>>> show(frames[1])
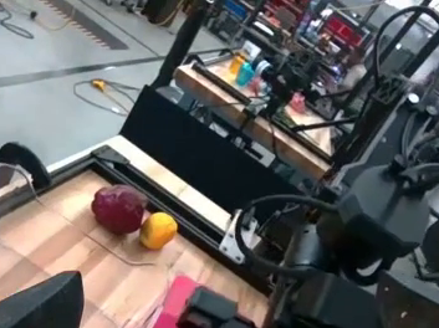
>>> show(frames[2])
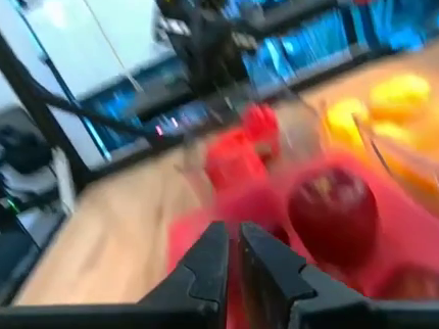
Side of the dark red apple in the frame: right.
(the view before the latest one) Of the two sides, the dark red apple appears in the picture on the left.
